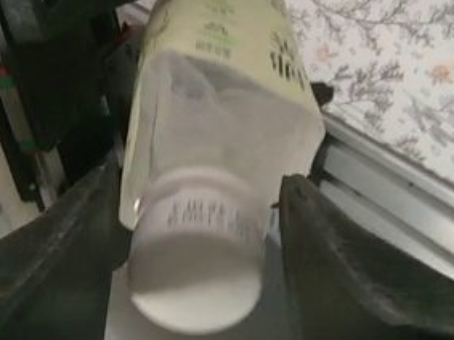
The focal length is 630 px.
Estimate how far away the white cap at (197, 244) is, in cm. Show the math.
Real size ≈ 3.6 cm
Edges: (188, 332), (206, 166)
Size in pixels = √((206 − 188)² + (332 − 166)²) = 167 px
Distance = focal length × real size / size in pixels = 630 × 3.6 / 167 = 13.6 cm
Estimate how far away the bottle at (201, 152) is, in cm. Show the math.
Real size ≈ 5.1 cm
Edges: (127, 141), (309, 168)
Size in pixels = √((309 − 127)² + (168 − 141)²) = 184 px
Distance = focal length × real size / size in pixels = 630 × 5.1 / 184 = 17.5 cm
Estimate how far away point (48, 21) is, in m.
0.191
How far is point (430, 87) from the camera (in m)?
0.386
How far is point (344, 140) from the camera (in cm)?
45.3
